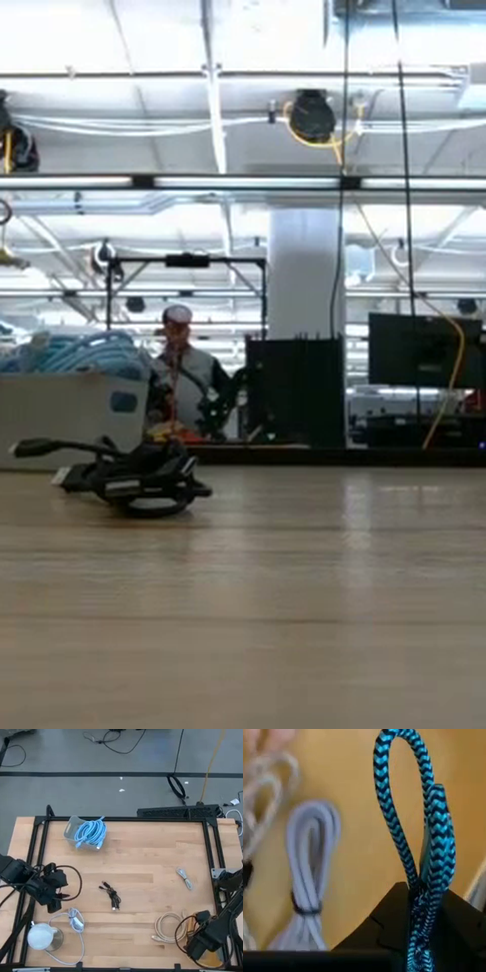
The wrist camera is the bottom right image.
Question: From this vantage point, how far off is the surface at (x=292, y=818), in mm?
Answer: 130 millimeters.

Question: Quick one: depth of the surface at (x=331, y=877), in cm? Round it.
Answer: 16 centimeters.

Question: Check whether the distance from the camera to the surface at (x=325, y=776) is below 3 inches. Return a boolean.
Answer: False

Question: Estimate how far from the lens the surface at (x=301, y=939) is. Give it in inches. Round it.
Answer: 6 inches.

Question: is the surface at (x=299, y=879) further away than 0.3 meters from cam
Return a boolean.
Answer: False

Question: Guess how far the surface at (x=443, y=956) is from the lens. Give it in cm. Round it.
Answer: 7 centimeters.

